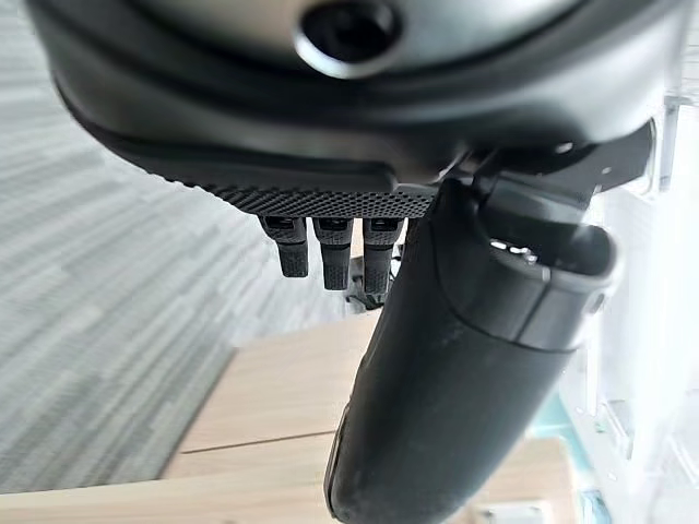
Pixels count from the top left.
Which sits further from the lens, point [333, 270] or point [319, 180]?
point [333, 270]
I need to know: is point [173, 314] nearer the camera than point [184, 456] is? True or false?
false
What's the depth to point [443, 328]?
59 mm
Quick one: depth of point [462, 276]?
56 mm
Find the real distance, not the image one, between point [173, 314] and point [333, 270].
956 mm
